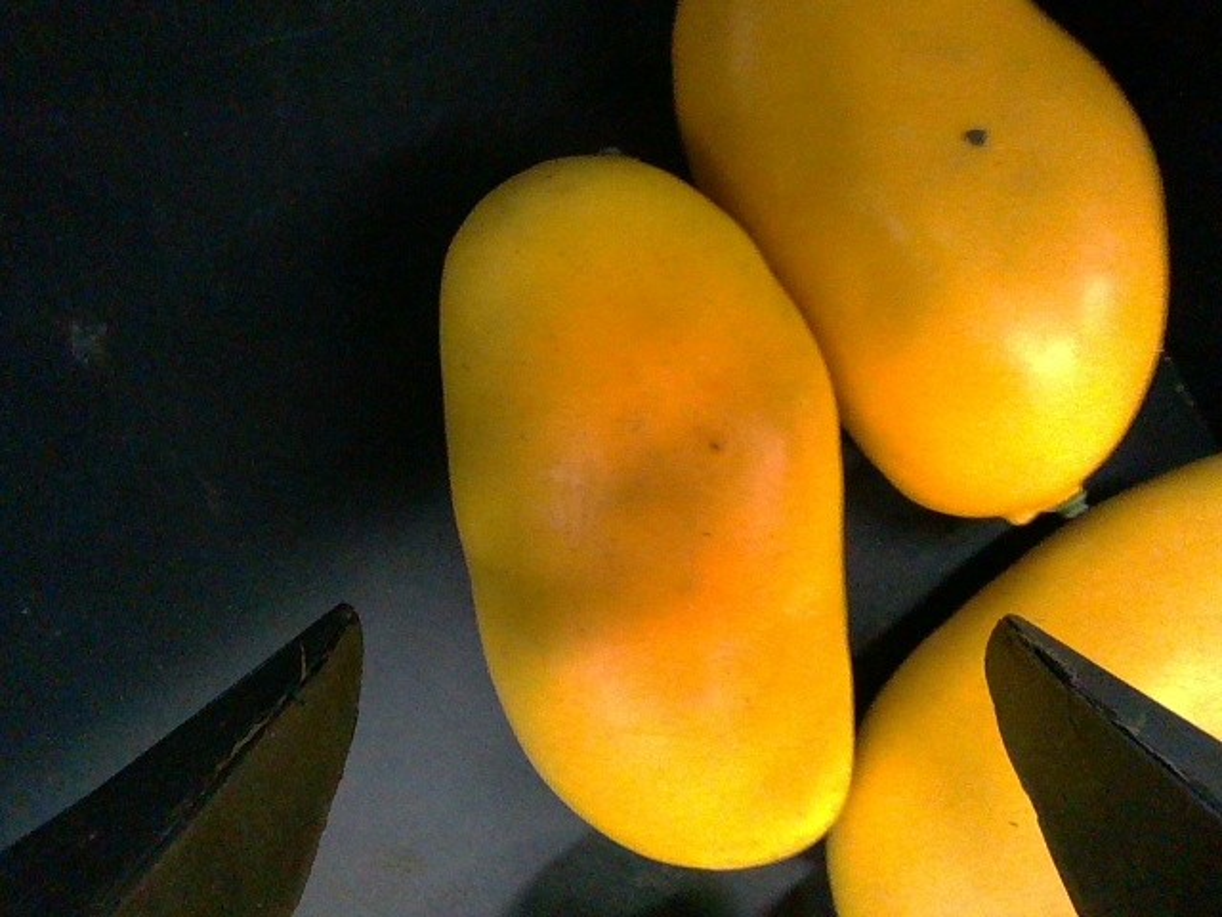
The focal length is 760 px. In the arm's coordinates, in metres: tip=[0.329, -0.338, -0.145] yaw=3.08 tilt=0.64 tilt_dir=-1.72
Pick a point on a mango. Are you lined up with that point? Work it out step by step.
Mango: at (650, 518)
Spot straight below the gripper: (668, 636)
Offset right in the image ≈ -0.003 m
Offset up in the image ≈ 0.015 m
Image right, in the arm's axes = (cos(yaw), sin(yaw)) = (cos(3.08), sin(3.08)) = (-0.998, 0.062)
Image up, in the arm's axes = (-sin(yaw), cos(yaw)) = (-0.062, -0.998)
Move = offset right · image right + offset up · image up = -0.003 · (-0.998, 0.062) + 0.015 · (-0.062, -0.998) = (0.002, -0.015) m
Goal = tip + move = (0.329, -0.338) + (0.002, -0.015) = (0.331, -0.353) m
Length of the move = √(0.002² + (-0.015)²) = 0.015 m
Lined up (within 0.02 m)? 0.015 < 0.02, so yes
